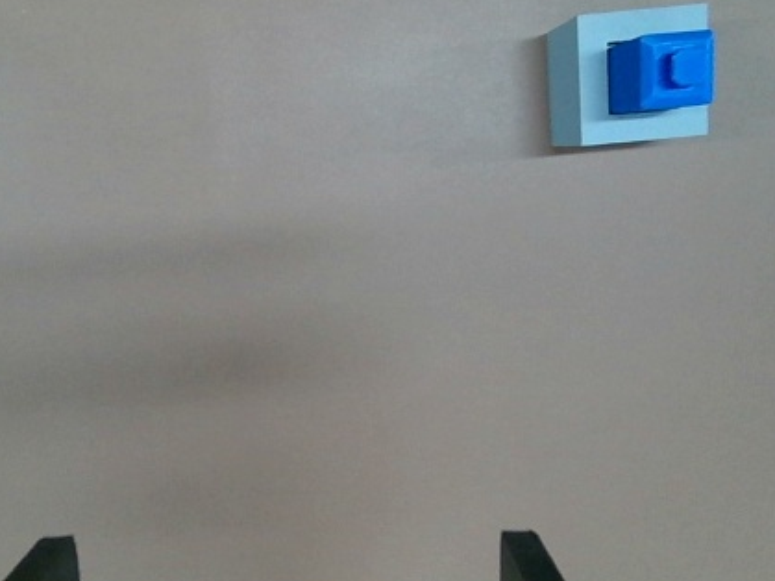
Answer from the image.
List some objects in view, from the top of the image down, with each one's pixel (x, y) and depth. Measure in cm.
- light blue block: [578, 49], 50.4 cm
- blue plastic block: [651, 71], 45.1 cm

